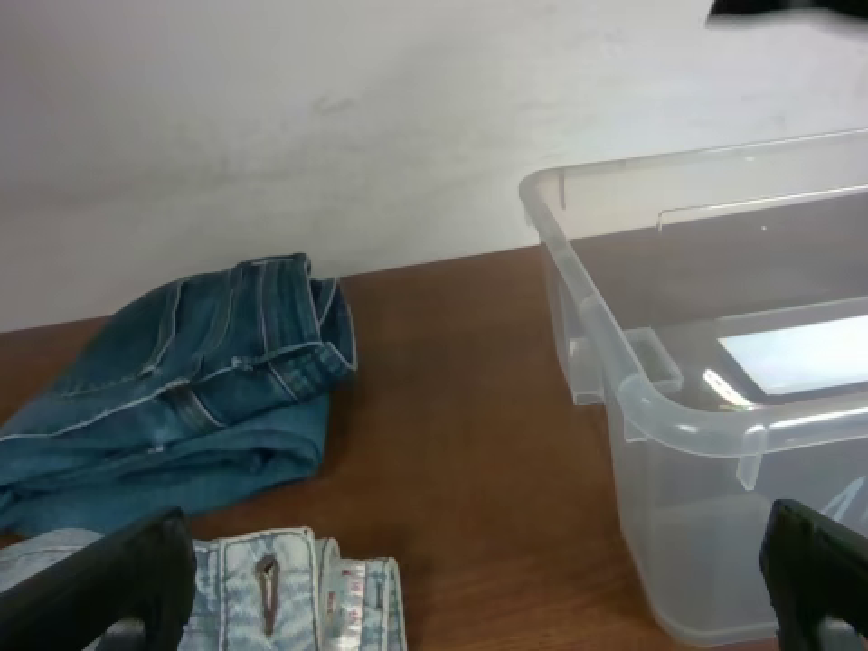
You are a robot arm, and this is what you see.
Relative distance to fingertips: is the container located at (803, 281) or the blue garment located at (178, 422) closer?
the blue garment
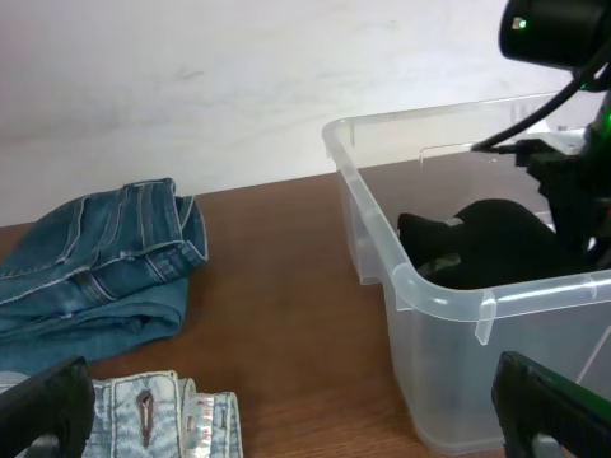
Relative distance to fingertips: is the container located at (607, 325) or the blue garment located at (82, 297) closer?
the container
